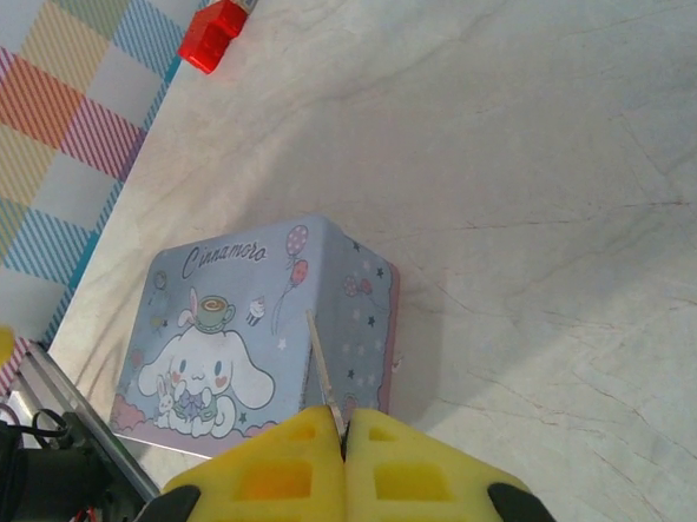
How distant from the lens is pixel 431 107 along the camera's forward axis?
0.325 m

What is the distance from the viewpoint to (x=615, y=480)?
0.191 m

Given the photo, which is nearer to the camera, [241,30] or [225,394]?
[225,394]

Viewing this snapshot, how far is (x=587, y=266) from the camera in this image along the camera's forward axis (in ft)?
0.739

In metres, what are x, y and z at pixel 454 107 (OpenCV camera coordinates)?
(0.071, -0.103, 0.312)

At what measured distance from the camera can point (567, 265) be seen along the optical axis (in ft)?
0.758

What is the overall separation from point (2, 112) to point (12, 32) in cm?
10.1

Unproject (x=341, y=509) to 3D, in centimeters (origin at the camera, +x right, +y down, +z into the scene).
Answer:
(-0.1, 3.3, 6.1)

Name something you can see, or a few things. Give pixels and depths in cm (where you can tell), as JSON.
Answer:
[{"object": "key", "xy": [321, 371]}, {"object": "pastel blue cartoon tin", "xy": [247, 330], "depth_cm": 24.6}]

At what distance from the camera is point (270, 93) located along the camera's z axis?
0.466 m

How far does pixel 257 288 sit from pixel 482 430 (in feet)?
0.449

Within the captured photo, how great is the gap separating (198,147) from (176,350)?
12.34 inches

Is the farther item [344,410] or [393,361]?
[393,361]

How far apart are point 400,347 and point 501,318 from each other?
62 mm

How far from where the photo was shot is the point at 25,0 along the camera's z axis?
576 mm

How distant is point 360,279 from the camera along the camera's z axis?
0.254 metres

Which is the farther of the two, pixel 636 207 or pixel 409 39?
pixel 409 39

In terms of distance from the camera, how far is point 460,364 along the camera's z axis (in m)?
0.248
